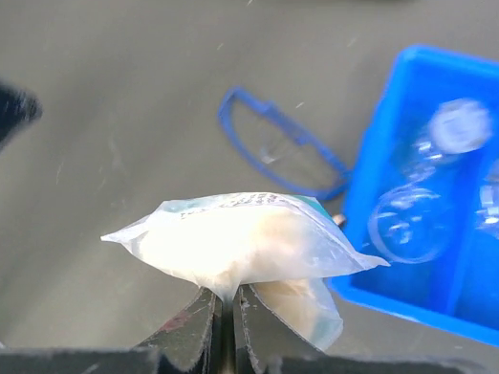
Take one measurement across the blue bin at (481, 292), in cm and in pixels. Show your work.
Real span ≈ 19.7 cm
Opposite edges: (434, 326), (497, 63)
Span in pixels = sqrt((497 - 434)^2 + (326 - 63)^2) = 270 px
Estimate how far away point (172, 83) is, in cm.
38.5
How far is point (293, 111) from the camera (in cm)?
37.0
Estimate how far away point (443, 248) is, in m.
0.321
